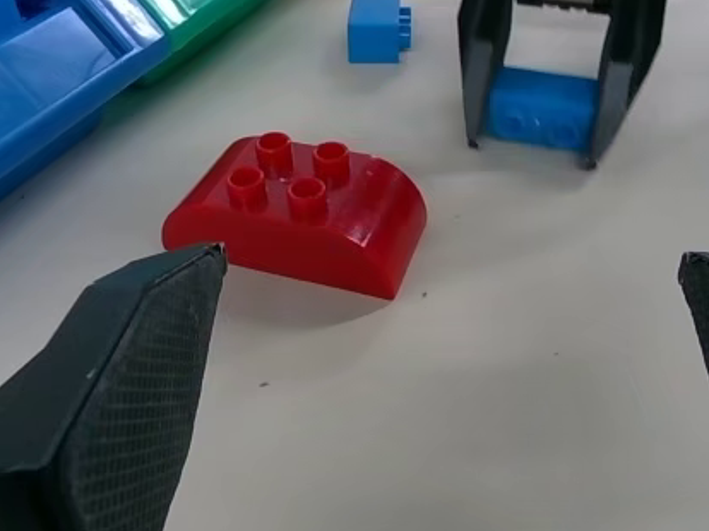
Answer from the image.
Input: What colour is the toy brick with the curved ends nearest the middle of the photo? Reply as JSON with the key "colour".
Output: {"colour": "red"}
Input: Tell me how far into the scene the surface at [329, 110] sits, measured from the camera. (Unit: metres) Reply in plain English.
Output: 0.221 metres or so.
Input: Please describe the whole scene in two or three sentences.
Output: A toy brick with rounded ends and four studs on top lies on a pale surface, between the dark fingers of a gripper. Behind it are a small brick and another gripper-like black tool with a block between its jaws. Parts of plastic trays or bins show in the upper left corner.
Input: In terms of distance to the camera, which is greater: the surface at [259, 220] or the smaller blue block near [375, 24]? Reply in plain English.
Output: That's the smaller blue block near [375, 24].
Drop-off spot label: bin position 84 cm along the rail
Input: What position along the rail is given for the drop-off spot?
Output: 84 cm
